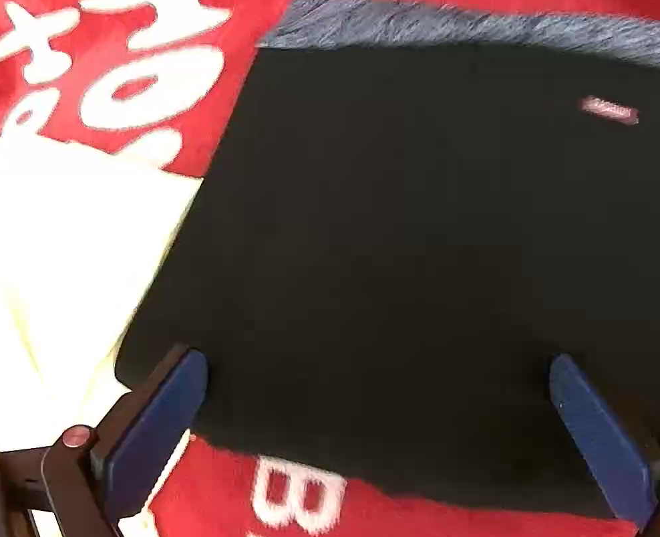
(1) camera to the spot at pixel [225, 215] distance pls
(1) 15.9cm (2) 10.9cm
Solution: 1
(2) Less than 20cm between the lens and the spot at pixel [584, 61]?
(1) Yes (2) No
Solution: 1
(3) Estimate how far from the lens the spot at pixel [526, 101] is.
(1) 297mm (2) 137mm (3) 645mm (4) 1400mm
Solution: 2
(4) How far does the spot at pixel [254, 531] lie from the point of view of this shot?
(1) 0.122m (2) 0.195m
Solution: 1
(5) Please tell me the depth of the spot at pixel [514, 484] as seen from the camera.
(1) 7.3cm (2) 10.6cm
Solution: 2
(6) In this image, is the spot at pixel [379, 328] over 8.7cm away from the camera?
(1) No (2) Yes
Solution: 2
